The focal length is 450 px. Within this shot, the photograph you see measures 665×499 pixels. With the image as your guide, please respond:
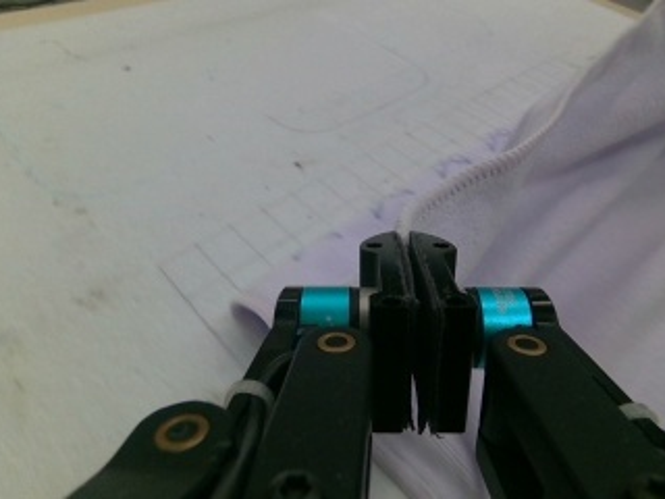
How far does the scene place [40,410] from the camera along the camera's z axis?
162 millimetres

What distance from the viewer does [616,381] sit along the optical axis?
0.611 ft

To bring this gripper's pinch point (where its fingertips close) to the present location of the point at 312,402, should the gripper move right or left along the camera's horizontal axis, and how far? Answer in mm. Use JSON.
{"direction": "left", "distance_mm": 19}

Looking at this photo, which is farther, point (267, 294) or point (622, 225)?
point (622, 225)

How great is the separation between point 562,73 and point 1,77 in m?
0.423

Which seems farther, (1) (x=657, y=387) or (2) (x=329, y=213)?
(2) (x=329, y=213)

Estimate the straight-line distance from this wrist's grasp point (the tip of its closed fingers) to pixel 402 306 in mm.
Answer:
33

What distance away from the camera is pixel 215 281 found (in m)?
0.204

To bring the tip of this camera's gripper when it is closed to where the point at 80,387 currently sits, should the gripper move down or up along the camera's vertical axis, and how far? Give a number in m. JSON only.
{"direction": "down", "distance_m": 0.043}

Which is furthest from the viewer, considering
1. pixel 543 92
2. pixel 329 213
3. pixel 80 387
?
pixel 543 92

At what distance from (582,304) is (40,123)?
313 millimetres

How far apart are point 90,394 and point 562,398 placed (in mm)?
163

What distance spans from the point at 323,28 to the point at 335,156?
186 millimetres

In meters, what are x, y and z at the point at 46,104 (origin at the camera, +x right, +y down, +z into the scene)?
(-0.173, -0.088, 0.283)

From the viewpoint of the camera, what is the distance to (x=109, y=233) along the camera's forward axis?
21.8 centimetres

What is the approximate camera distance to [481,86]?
352 millimetres

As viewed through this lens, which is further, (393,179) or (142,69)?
(142,69)

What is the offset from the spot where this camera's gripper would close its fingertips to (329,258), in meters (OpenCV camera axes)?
(-0.018, -0.003, 0.106)

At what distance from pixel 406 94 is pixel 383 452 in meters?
0.258

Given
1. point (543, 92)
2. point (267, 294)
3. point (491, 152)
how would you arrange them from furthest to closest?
point (543, 92) → point (491, 152) → point (267, 294)

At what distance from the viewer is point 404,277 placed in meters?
0.091

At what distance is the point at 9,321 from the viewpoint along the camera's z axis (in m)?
0.184

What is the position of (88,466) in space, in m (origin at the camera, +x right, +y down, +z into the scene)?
(-0.079, 0.071, 0.150)

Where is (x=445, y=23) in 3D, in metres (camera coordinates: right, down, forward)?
(0.111, -0.220, 0.433)

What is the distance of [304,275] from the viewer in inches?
8.29

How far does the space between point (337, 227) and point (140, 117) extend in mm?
148

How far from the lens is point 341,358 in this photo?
2.67 inches
